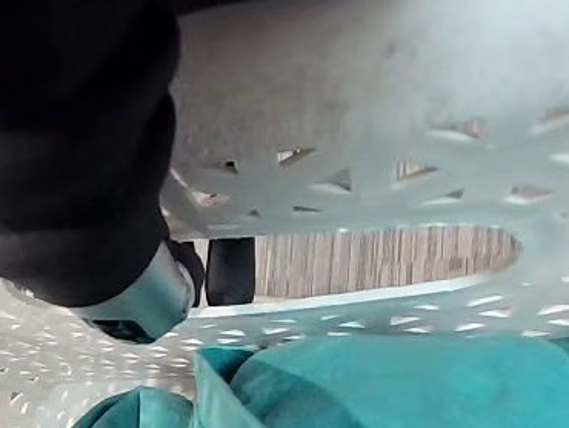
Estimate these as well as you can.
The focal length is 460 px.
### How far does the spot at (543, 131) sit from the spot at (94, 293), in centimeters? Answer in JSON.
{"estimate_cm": 7}

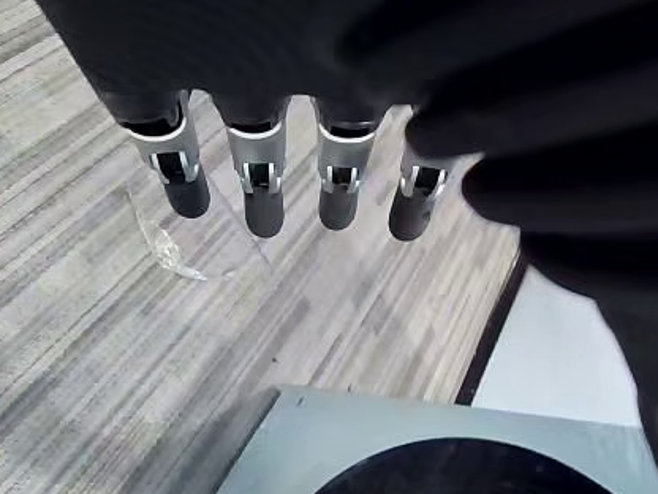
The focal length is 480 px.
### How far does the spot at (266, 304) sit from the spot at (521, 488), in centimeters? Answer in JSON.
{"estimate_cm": 47}

